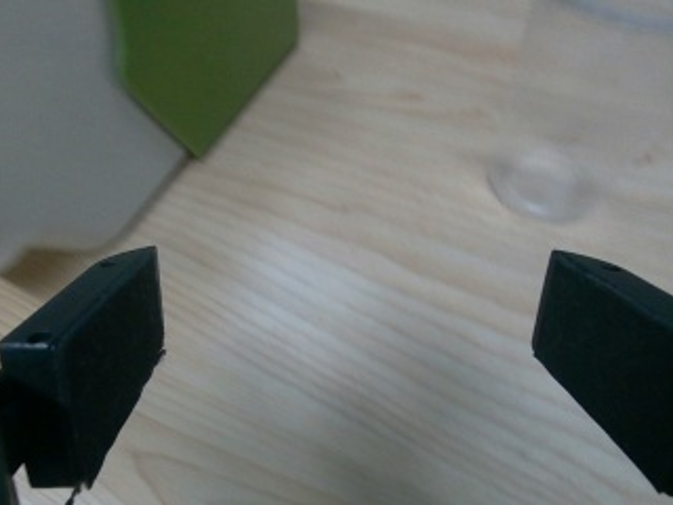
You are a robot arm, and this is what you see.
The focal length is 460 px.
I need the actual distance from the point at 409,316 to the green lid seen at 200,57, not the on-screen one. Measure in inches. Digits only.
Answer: 5.7
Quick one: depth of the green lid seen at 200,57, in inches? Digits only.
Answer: 7.9
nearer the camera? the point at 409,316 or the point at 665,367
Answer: point at 665,367
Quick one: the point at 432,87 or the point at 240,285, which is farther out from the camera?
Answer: point at 432,87
